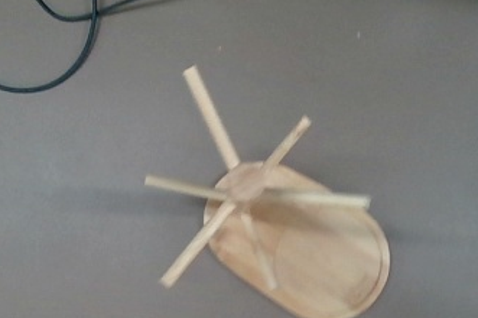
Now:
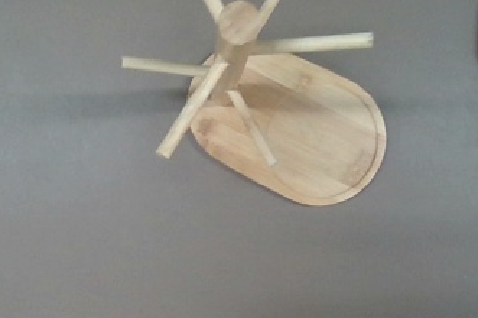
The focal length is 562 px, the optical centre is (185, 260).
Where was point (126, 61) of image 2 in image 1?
[149, 179]
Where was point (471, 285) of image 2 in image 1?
out of view
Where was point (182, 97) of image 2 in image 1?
[201, 204]
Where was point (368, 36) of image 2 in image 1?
[365, 200]
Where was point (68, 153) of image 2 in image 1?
[88, 242]
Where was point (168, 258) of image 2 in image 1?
out of view
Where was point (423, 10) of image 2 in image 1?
[436, 153]
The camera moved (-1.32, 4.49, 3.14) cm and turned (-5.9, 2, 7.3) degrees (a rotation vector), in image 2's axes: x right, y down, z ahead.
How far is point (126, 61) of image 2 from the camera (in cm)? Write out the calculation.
In image 1: (149, 179)
Lens distortion: small
Without the rotation = (149, 179) rotated by (5.9, -2, -7.3) degrees = (114, 125)
Disparity in y = 125 - 61 = 64 px
Pixels from centre = 125 - 260 = -135 px
Depth = (focal length * move down - pixels from centre * move ahead) / disparity = (562 * 4.49 - (-135) * 3.14) / 64 = (2523.38 - (-423.9)) / 64 = 2947.28 / 64 = 46.1 cm
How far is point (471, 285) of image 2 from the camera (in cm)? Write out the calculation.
In image 1: out of view, so can't triangulate
Depth by eye ~ 62.3 cm
